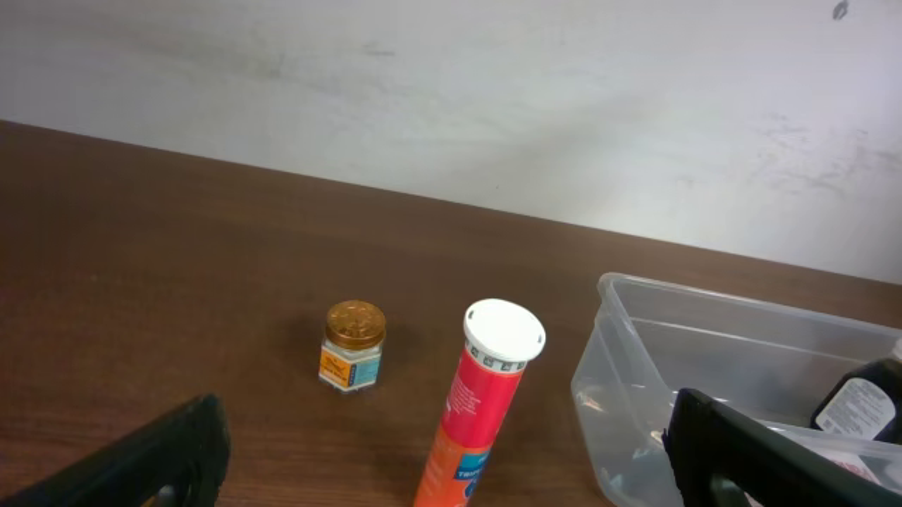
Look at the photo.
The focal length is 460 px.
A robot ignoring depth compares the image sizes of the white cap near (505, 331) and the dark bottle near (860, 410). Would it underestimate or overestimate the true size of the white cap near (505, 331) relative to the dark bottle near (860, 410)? overestimate
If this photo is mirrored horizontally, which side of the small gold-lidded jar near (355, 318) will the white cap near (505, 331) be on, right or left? left
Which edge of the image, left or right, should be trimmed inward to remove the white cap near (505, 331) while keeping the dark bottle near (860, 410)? left
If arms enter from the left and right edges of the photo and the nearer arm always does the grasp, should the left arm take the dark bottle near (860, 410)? no
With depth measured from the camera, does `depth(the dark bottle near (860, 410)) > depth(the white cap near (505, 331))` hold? yes
